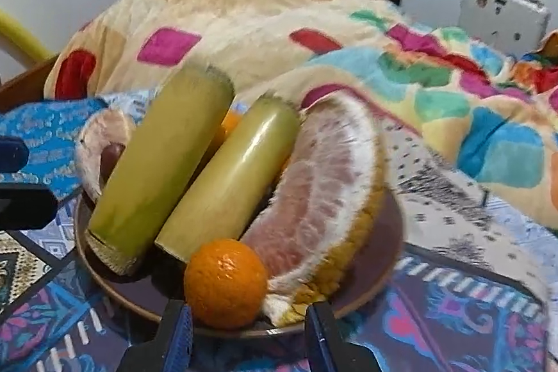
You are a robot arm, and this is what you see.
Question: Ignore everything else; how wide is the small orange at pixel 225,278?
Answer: 1.3 inches.

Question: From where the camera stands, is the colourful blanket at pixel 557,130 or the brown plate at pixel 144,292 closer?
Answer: The brown plate.

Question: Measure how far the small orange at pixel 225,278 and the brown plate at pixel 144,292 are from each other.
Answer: 2.1 inches.

